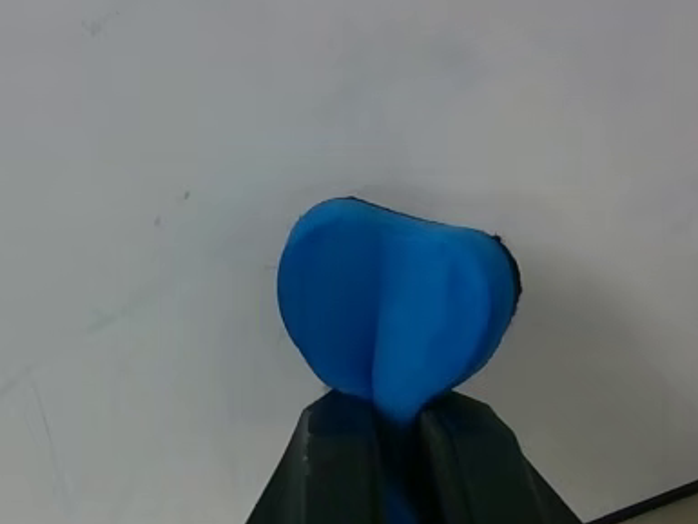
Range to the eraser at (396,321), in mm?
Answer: 91 millimeters
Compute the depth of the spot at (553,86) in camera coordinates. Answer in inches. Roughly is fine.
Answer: 4 inches
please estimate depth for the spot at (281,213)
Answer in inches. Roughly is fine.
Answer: 4 inches
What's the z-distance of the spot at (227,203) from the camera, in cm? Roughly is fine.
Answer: 9 centimeters
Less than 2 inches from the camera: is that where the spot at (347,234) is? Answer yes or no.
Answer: No
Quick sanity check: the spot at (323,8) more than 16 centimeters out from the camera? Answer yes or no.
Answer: No
